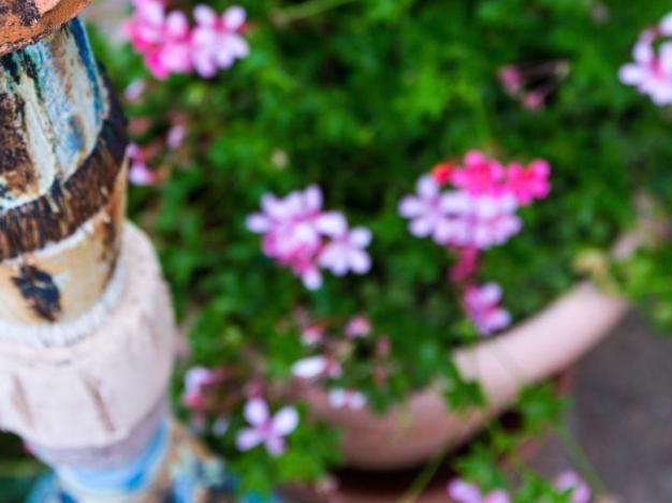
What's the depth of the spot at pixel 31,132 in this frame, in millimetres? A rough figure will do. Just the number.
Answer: 548
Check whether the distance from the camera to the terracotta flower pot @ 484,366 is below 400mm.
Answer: no
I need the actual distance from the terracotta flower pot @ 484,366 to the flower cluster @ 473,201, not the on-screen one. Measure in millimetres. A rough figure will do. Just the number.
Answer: 150
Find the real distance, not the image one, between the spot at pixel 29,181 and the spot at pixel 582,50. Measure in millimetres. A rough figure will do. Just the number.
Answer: 396
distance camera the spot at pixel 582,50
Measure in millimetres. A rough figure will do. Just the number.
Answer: 862
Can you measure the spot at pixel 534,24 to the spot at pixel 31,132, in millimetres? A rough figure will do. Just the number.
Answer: 451
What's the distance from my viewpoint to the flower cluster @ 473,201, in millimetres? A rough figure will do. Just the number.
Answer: 803
